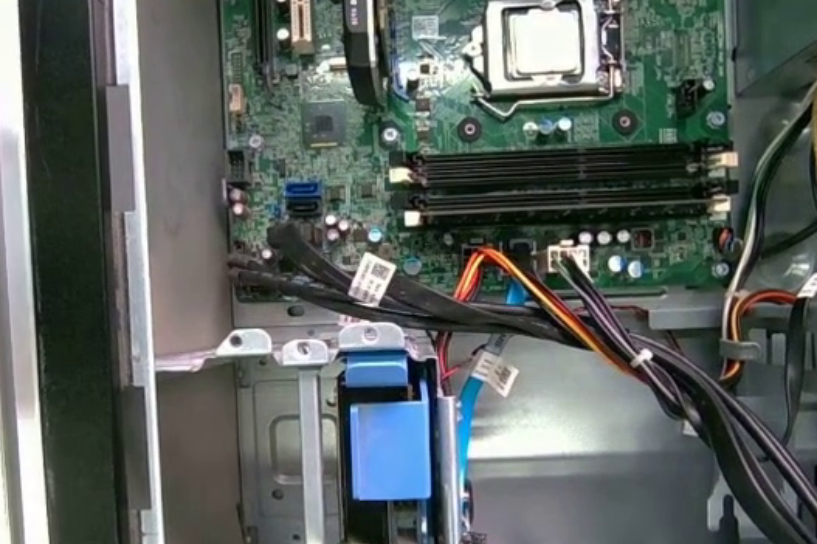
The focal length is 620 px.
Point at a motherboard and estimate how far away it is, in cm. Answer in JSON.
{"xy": [431, 109], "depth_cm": 29.9}
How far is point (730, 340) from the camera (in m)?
0.28
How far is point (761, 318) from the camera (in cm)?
26.4
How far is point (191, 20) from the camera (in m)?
0.26
